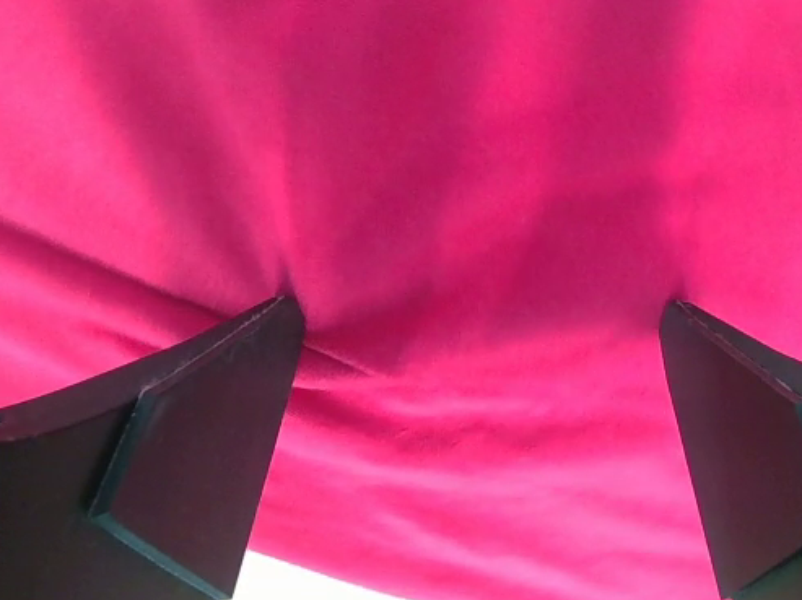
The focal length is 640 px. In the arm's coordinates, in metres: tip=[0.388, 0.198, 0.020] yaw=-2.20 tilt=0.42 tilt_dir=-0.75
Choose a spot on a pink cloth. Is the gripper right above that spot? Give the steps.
Pink cloth: at (441, 95)
Where the gripper would land: (473, 316)
Gap right in the image ≈ -0.007 m
Gap up in the image ≈ 0.052 m
Image right, in the arm's axes = (cos(yaw), sin(yaw)) = (cos(-2.20), sin(-2.20)) = (-0.589, -0.808)
Image up, in the arm's axes = (-sin(yaw), cos(yaw)) = (0.808, -0.589)
Move = gap right × image right + gap up × image up = -0.007 × (-0.589, -0.808) + 0.052 × (0.808, -0.589) = (0.046, -0.025) m
New position = tip + move = (0.388, 0.198) + (0.046, -0.025) = (0.434, 0.173) m
Length of the move = √(0.046² + (-0.025)²) = 0.052 m
Lined up (within 0.02 m)? 0.052 ≥ 0.02, so no
